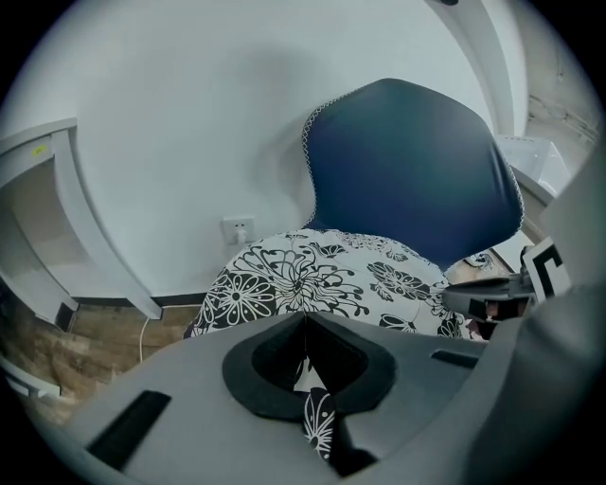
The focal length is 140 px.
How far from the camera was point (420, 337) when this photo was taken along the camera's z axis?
5.5cm

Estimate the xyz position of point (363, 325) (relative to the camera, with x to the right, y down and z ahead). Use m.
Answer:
(0.037, 0.052, 0.078)

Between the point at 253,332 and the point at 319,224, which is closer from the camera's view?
the point at 253,332

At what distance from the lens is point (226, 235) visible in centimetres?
36.8

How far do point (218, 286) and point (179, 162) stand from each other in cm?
33.4

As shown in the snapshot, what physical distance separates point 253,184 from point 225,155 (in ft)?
0.312

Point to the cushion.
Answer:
(312, 279)

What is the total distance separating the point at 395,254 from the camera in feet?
0.742

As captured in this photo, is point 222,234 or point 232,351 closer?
point 232,351

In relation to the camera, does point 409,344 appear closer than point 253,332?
Yes

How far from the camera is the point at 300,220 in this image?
0.403 meters

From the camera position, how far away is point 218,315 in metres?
0.116

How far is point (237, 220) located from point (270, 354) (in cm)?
35.7

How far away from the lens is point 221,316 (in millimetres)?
116

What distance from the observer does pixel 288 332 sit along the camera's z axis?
0.079 metres

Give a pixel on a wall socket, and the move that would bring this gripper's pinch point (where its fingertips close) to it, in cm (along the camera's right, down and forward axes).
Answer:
[234, 228], offset (-19.7, -9.1, 25.7)

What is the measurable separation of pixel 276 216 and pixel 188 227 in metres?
0.248

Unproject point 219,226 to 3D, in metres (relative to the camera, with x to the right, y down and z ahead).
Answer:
(-0.229, -0.042, 0.353)

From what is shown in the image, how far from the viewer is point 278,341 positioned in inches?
2.81
